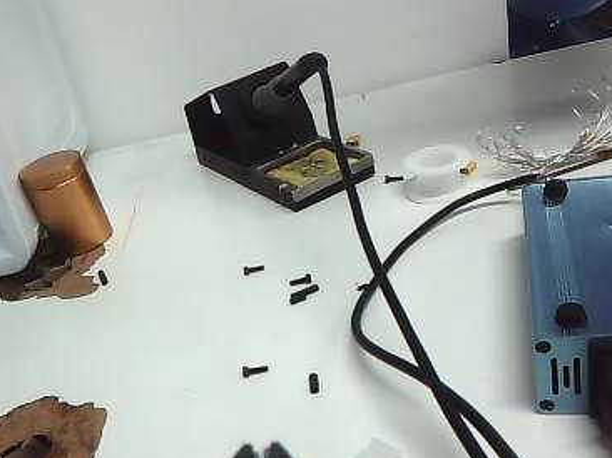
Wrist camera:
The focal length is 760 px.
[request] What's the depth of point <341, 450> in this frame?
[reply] About 32.6 cm
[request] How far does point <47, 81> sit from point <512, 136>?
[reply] About 37.7 cm
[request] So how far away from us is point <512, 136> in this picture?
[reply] About 58.9 cm
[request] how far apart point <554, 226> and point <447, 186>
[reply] About 13.4 cm
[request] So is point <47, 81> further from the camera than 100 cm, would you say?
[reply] No
